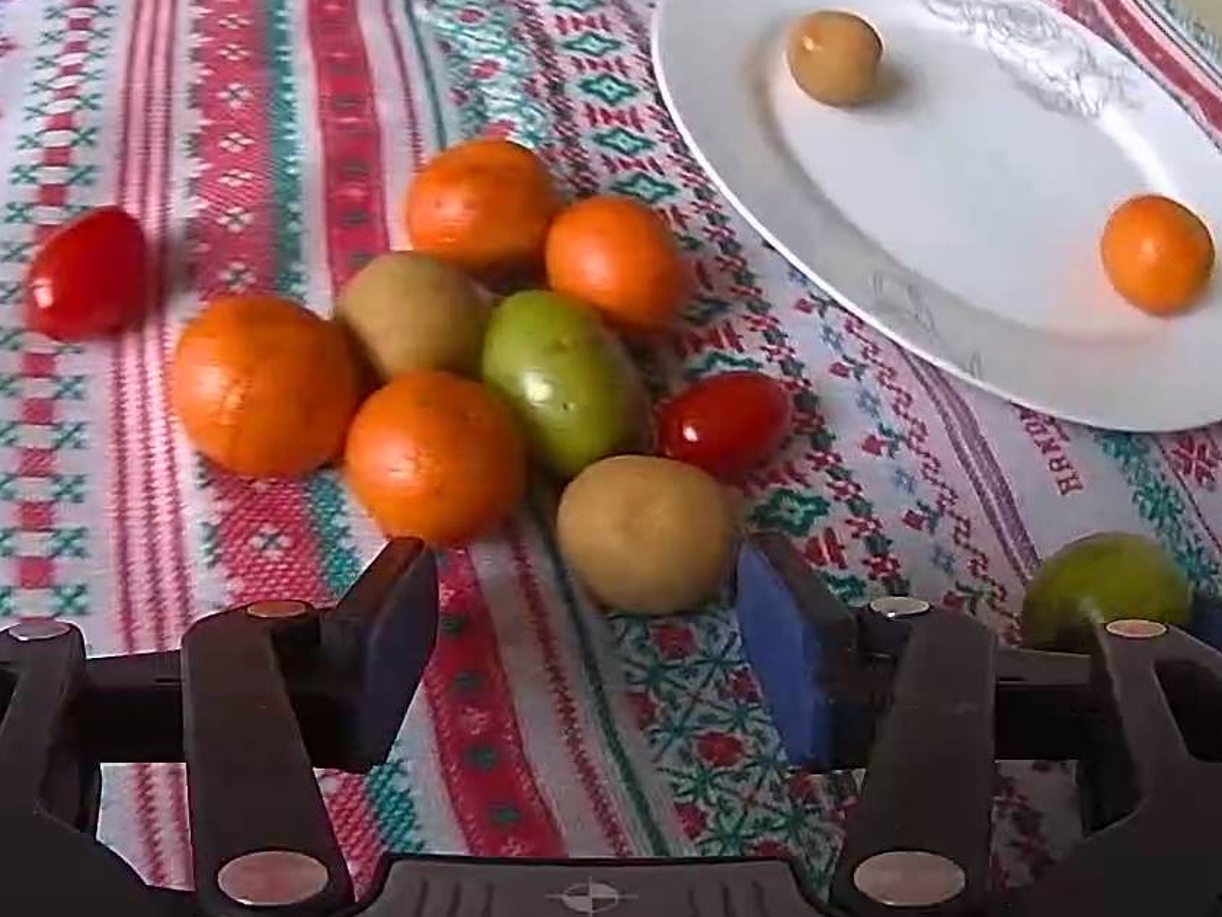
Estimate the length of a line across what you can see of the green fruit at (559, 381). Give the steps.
Real size ≈ 2.3 cm
Opposite edges: (517, 411), (620, 340)
Size in the image = sqrt((620 - 517)^2 + (411 - 340)^2) = 125 px
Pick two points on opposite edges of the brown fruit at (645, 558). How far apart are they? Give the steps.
Real size ≈ 2.7 cm
Opposite edges: (639, 616), (656, 456)
Size in the image = sqrt((656 - 639)^2 + (616 - 456)^2) = 161 px
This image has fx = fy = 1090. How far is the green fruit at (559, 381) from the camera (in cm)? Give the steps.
Distance = focal length * real size / size in the image = 1090 * 2.3 / 125 = 20.1 cm
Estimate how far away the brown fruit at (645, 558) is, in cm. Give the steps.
Distance = focal length * real size / size in the image = 1090 * 2.7 / 161 = 18.3 cm
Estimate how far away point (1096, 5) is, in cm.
40.4
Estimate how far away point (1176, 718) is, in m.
0.08
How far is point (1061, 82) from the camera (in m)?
0.34
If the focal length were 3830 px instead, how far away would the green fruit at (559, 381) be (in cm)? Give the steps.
Distance = focal length * real size / size in the image = 3830 * 2.3 / 125 = 70.5 cm
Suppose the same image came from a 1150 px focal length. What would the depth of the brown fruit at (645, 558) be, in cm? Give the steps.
Distance = focal length * real size / size in the image = 1150 * 2.7 / 161 = 19.3 cm
